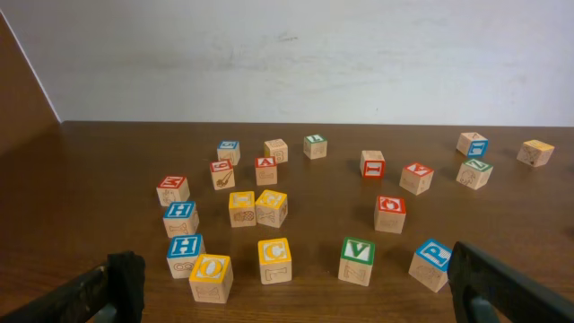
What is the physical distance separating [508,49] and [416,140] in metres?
0.235

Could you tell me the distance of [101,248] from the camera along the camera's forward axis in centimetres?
32.7

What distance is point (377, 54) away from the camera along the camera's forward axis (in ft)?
1.802

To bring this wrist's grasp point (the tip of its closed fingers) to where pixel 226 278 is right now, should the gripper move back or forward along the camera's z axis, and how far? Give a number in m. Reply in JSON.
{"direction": "forward", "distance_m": 0.171}

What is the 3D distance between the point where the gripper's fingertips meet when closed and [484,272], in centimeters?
5.6

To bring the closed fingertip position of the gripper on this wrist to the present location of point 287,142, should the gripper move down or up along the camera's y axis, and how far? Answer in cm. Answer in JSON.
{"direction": "up", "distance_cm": 7.1}

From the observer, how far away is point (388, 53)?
547 millimetres

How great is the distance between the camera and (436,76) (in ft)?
1.853

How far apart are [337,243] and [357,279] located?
0.179 feet

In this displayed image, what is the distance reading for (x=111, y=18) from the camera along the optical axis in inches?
21.42

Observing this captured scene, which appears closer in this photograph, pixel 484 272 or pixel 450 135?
pixel 484 272

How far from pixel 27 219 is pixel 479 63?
0.767m

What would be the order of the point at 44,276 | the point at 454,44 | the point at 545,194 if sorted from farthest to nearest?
1. the point at 454,44
2. the point at 545,194
3. the point at 44,276

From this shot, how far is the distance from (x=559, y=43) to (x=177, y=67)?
2.360 feet

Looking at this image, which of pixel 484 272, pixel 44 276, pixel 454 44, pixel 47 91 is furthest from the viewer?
pixel 47 91

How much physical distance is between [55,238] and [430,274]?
414 mm

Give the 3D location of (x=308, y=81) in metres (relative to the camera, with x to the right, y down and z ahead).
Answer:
(0.039, -0.162, 0.584)

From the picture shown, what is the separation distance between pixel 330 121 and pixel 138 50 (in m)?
0.412

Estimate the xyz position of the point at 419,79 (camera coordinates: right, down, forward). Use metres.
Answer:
(0.257, -0.162, 0.569)

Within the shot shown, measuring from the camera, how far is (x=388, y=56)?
55.0 cm

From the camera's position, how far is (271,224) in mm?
355

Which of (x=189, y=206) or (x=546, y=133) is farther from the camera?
(x=546, y=133)

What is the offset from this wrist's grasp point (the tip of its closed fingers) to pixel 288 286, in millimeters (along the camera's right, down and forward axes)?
(1, 87, 187)

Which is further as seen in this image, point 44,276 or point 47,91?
point 47,91

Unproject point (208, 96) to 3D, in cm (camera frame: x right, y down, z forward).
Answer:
(-16.8, -13.8, 61.1)

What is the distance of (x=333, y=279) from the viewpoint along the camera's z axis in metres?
0.289

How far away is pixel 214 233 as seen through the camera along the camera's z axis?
346 millimetres
